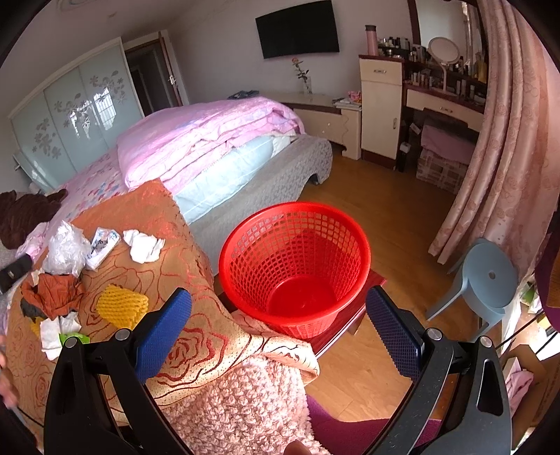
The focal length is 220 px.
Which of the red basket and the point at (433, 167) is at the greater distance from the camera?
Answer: The point at (433, 167).
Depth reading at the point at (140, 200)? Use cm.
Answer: 37.2 cm.
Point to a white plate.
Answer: There isn't a white plate in this view.
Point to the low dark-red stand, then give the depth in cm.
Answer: (354, 308), 38.8 cm
